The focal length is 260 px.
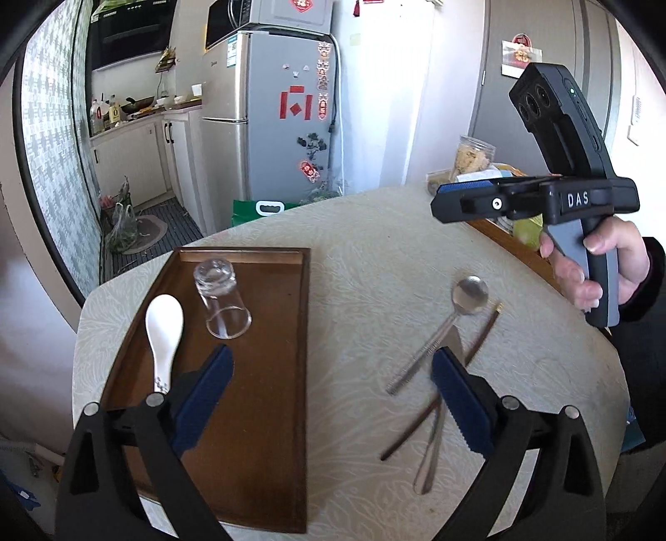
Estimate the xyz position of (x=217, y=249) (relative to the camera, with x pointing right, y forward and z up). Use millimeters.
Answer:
(-138, 291, 32)

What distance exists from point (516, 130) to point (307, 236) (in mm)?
1510

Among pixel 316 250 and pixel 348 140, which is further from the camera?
pixel 348 140

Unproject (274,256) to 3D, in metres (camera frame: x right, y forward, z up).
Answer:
(-0.068, 0.299, 0.023)

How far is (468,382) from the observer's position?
77mm

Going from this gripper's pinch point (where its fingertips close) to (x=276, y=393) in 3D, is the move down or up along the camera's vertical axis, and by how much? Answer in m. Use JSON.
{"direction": "down", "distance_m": 0.060}

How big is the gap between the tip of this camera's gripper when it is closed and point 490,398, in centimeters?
8.4

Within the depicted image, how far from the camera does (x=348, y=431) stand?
0.17 meters

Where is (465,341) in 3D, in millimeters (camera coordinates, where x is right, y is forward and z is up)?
(146, 244, -72)

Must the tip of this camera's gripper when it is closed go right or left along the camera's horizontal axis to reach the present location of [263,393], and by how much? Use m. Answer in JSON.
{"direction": "left", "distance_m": 0.054}

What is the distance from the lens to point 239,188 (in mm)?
815

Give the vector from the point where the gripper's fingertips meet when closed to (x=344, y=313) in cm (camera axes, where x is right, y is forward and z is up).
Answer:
(1.5, 13.8, -0.5)

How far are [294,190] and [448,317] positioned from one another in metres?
0.84

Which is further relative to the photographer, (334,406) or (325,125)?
(325,125)

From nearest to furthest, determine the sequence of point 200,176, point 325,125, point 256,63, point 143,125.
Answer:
point 256,63, point 325,125, point 200,176, point 143,125

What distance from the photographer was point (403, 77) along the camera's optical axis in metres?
0.68

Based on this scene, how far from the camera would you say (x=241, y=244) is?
0.35 metres

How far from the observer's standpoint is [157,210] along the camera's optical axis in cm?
157.6

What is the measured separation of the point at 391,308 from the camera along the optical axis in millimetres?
277

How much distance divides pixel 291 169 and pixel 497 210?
0.90m

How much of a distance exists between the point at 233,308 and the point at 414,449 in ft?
0.64

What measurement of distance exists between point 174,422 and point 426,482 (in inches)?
7.32

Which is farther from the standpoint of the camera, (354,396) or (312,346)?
(312,346)

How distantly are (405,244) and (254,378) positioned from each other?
0.940 feet

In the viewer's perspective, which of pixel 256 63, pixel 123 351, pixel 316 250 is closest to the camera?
pixel 123 351

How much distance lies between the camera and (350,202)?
469mm

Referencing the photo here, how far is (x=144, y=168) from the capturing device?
1429mm
